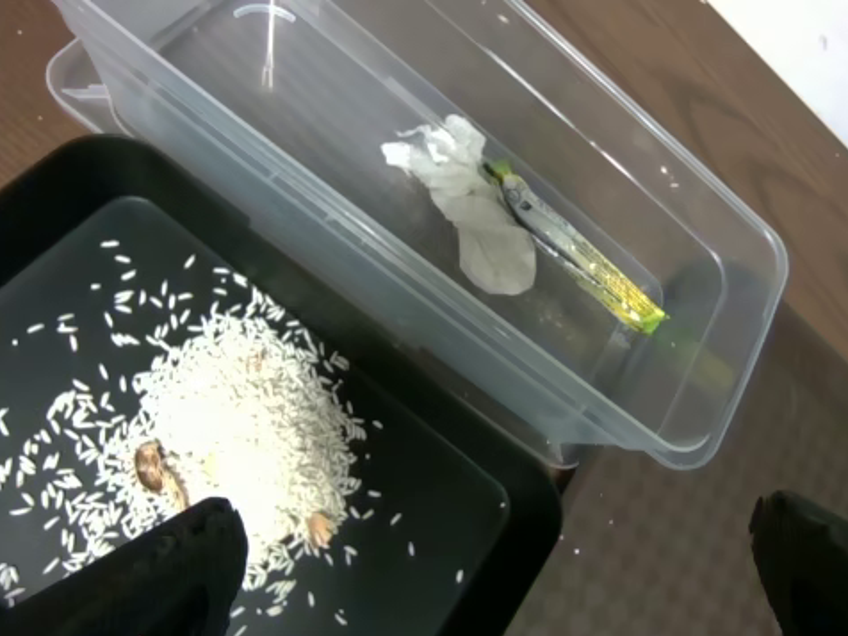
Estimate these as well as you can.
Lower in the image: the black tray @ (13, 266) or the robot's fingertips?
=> The robot's fingertips
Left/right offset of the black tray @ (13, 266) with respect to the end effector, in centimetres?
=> 20.5 centimetres to the left
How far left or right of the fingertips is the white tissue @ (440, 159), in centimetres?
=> 2.7 centimetres to the left
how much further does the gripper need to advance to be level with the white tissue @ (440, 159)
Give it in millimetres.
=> About 234 millimetres
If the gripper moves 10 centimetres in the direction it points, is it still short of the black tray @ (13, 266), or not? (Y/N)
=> Y
